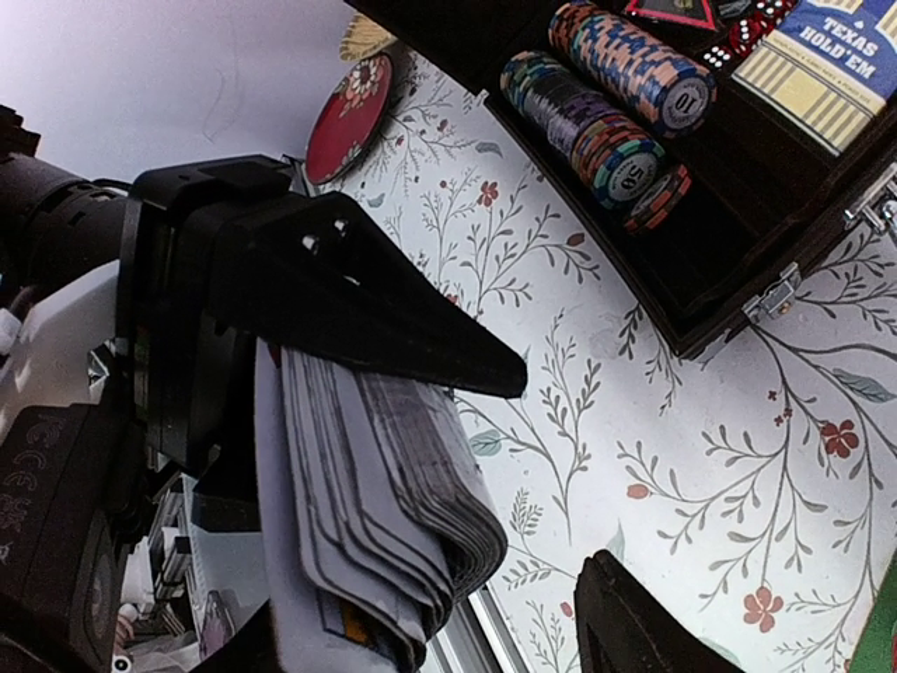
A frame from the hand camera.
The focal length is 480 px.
Would a move to the left bring the gripper in line with the case near (764, 211)?
=> No
Where is the case near (764, 211) vertically relative to where my hand is pointing, in the wrist camera image?
=> Up 6.4 cm
How far ahead of the fingertips, along the approach axis, is the case near (764, 211)?
=> 10.1 cm
